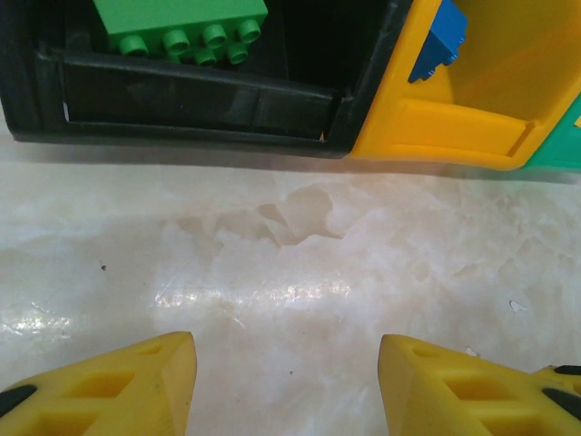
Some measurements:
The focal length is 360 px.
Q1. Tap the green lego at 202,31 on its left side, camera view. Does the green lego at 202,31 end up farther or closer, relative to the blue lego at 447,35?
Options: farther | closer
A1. closer

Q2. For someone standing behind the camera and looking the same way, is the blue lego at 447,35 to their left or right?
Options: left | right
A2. right

